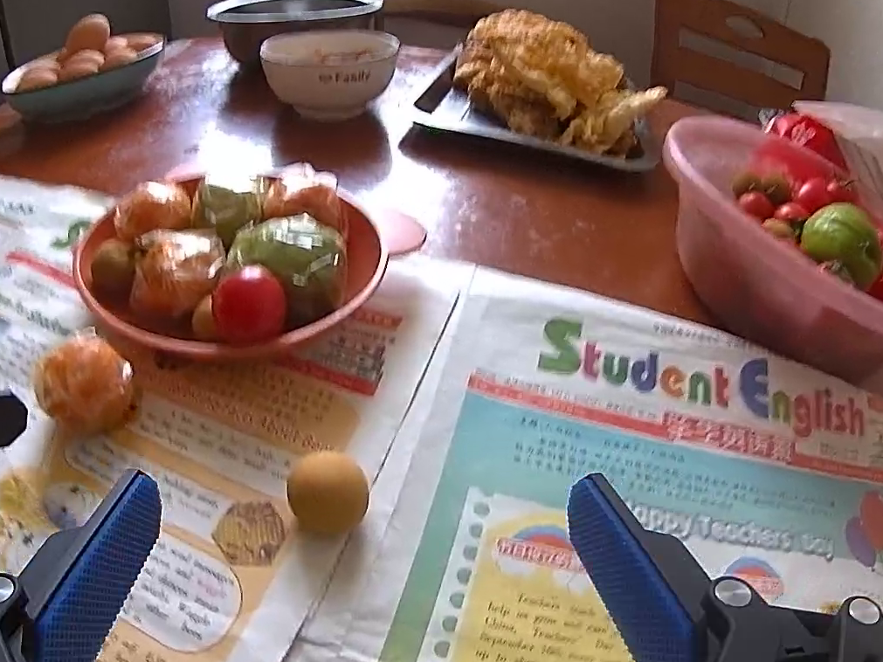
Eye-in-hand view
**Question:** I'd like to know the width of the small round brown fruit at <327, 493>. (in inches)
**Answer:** Best guess: 1.0 in.

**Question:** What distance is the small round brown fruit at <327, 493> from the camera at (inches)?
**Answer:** Depth: 6.2 in.

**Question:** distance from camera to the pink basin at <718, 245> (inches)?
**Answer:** It's 8.7 in away.

